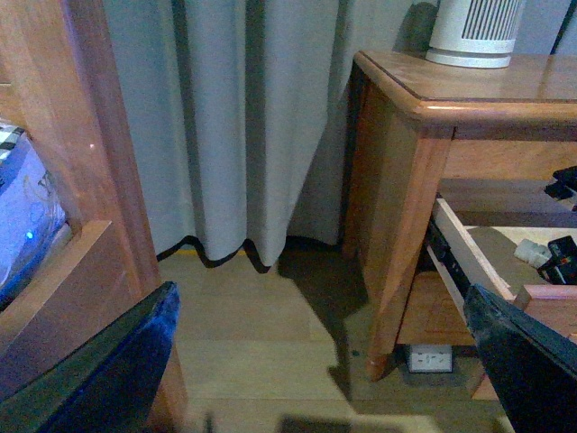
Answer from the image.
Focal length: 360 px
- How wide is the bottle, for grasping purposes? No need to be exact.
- 25 mm
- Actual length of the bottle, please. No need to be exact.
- 37 mm
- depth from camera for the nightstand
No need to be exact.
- 374 mm
